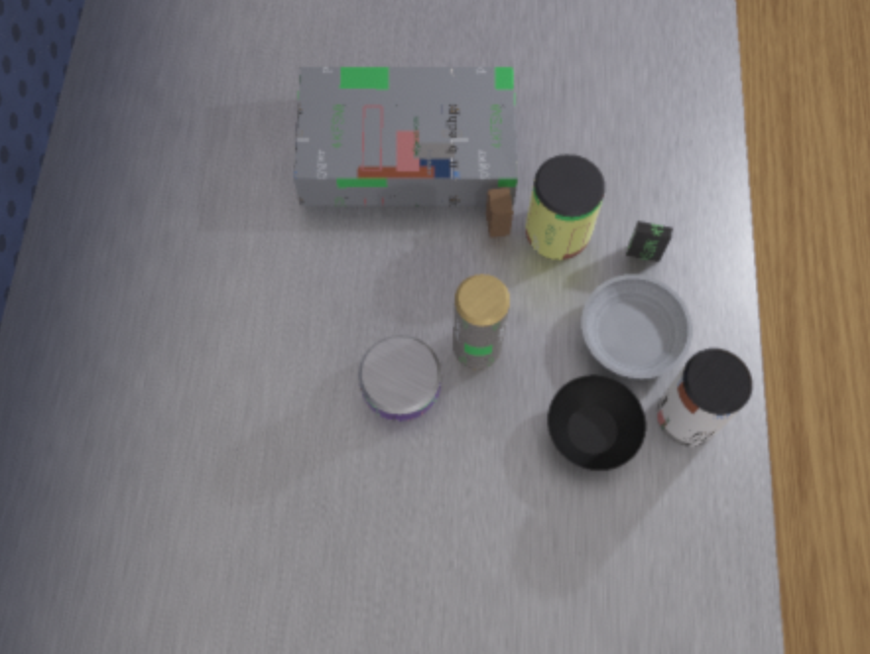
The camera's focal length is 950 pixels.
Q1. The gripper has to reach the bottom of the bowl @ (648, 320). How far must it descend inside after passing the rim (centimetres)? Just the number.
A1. 2

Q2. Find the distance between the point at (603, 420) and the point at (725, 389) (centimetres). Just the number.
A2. 15

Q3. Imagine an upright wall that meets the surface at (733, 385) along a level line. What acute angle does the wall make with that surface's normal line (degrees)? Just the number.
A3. 0

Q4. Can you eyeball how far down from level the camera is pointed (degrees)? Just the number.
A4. 69

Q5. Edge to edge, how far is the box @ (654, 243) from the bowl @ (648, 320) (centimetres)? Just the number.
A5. 3

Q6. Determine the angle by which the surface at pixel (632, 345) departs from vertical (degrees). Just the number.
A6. 90

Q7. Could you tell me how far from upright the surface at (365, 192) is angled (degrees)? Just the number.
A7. 0

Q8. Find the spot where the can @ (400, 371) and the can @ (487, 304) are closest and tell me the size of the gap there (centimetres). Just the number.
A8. 2

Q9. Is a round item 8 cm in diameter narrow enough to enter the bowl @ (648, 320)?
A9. yes

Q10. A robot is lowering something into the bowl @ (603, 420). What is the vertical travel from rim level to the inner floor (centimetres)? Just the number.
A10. 3

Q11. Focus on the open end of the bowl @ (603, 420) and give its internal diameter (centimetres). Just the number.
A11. 10

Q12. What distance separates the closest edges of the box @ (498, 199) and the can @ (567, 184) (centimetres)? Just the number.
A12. 2

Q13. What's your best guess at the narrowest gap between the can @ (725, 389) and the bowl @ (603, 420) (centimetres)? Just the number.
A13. 2

